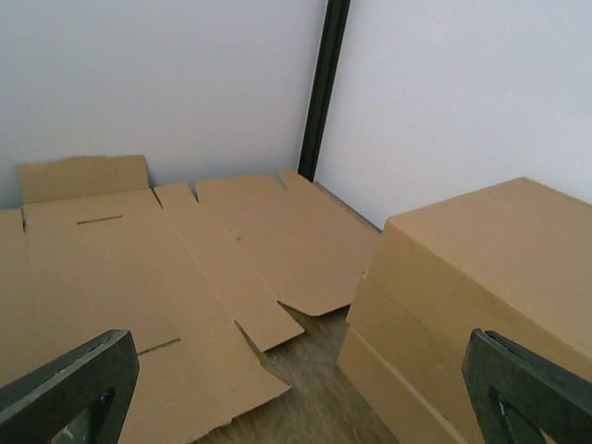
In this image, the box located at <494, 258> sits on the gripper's right.
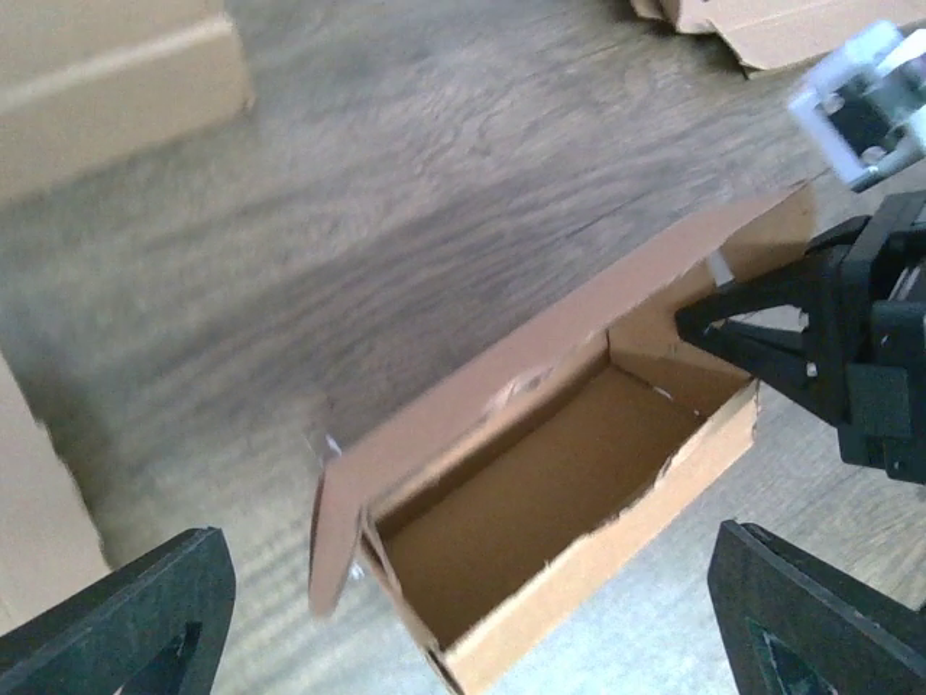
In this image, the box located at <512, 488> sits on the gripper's right.
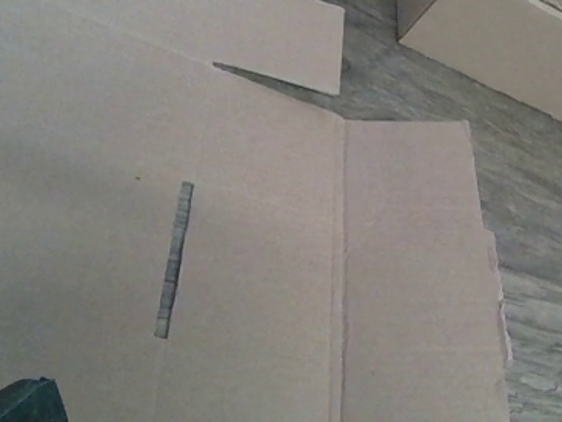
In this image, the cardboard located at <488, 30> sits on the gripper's right.
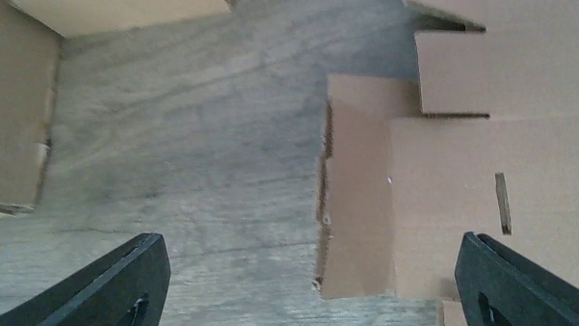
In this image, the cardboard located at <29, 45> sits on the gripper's left.
